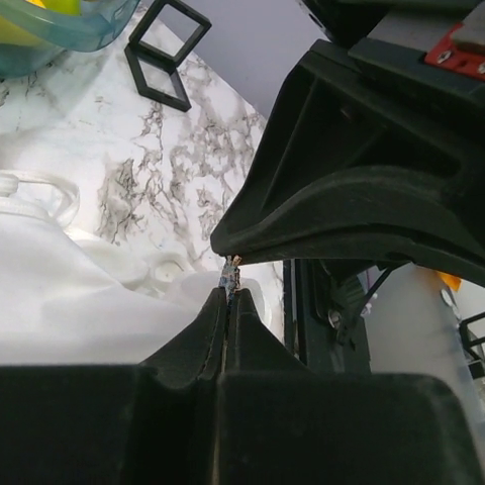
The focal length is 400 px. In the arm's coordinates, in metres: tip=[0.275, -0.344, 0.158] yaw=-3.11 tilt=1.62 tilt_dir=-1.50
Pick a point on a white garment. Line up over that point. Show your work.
White garment: pixel (16, 293)
Spot straight below the gripper: (232, 297)
Error right in the picture ≈ -0.051 m
Error up in the picture ≈ 0.049 m
Picture right, in the arm's axes = (cos(yaw), sin(yaw)) = (cos(-3.11), sin(-3.11)) = (-1.000, -0.032)
Picture up, in the arm's axes = (-sin(yaw), cos(yaw)) = (0.032, -1.000)
Move = error right × picture right + error up × picture up = -0.051 × (-1.000, -0.032) + 0.049 × (0.032, -1.000) = (0.053, -0.047) m
Goal = tip + move = (0.275, -0.344) + (0.053, -0.047) = (0.328, -0.391) m
Distance to move = √(0.053² + (-0.047)²) = 0.071 m
Lined up before moving (within 0.02 m)? 0.071 ≥ 0.02, so no
